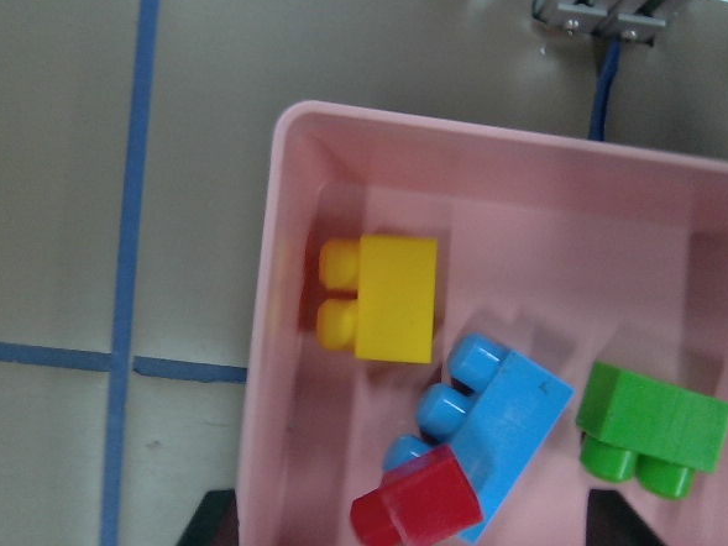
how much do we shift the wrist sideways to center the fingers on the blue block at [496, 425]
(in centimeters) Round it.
Compared with the fingertips, the blue block at [496, 425] sits off to the side by 5 cm right.

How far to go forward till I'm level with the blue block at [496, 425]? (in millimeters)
The axial distance from the jaws to the blue block at [496, 425] is 123 mm.

